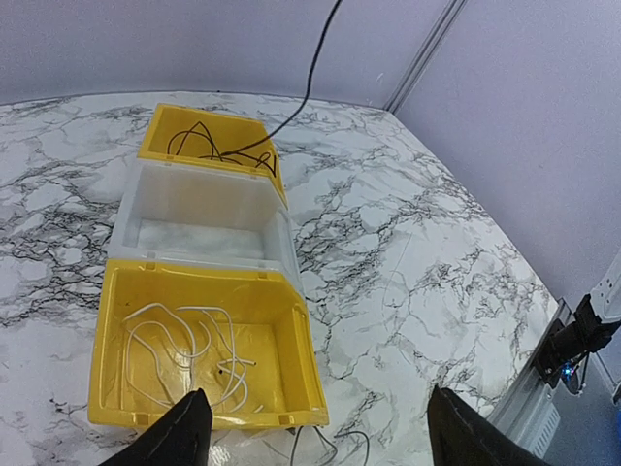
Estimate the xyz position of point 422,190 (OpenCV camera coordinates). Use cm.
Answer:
(21.7, -9.9, 64.4)

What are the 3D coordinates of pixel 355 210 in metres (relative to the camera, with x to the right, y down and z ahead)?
(0.060, -0.045, 0.503)

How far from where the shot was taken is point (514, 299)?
0.535 metres

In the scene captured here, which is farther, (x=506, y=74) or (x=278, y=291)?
(x=506, y=74)

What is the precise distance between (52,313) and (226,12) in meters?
0.547

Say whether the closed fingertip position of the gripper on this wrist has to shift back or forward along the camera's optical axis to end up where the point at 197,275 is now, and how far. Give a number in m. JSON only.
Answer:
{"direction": "forward", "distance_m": 0.141}

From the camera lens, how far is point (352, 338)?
34.7cm

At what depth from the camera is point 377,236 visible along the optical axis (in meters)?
0.482

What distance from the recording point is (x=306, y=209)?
1.495 ft

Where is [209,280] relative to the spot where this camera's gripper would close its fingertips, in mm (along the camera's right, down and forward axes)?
(-83, -22, 146)

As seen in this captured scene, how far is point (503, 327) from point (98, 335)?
540 mm

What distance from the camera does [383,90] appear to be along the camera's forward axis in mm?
866

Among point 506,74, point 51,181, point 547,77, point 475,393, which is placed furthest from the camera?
point 506,74

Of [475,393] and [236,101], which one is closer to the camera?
[475,393]

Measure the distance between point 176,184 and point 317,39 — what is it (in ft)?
1.707

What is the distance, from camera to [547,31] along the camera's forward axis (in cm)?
53.6

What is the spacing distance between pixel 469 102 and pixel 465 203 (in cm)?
29.4

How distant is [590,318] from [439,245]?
30.5cm

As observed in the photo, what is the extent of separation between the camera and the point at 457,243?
0.569 meters

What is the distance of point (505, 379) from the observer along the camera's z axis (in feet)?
1.290

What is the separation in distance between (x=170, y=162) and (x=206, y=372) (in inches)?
7.87

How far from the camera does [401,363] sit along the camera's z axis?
1.144 ft

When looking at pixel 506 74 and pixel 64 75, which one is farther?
pixel 506 74

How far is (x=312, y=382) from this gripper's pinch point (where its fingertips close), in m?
0.174

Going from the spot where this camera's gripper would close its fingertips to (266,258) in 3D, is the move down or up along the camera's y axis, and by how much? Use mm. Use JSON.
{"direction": "up", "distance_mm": 32}

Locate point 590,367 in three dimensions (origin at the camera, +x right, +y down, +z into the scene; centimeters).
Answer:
(60.3, 28.2, 50.8)

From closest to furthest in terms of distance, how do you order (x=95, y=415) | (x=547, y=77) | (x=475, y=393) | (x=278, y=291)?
(x=95, y=415) → (x=278, y=291) → (x=475, y=393) → (x=547, y=77)
